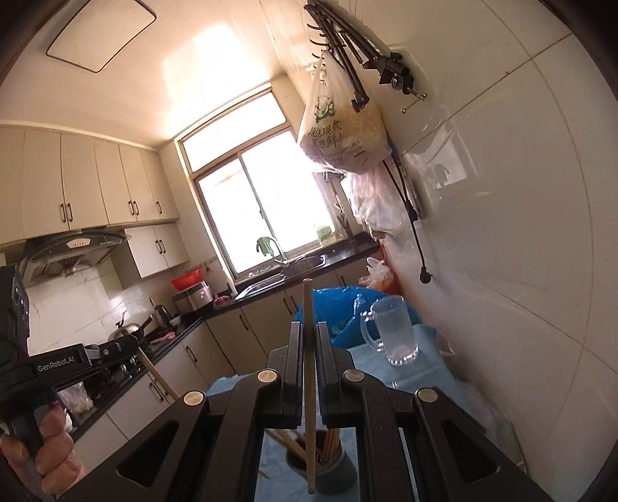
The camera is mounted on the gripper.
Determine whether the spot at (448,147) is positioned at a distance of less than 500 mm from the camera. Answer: Yes.
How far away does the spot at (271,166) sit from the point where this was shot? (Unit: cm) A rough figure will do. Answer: 208
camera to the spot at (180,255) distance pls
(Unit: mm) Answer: 2112
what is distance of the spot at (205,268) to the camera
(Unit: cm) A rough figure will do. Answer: 224
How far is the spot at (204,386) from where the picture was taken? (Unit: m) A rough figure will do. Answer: 1.41
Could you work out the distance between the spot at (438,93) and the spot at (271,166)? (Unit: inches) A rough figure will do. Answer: 80
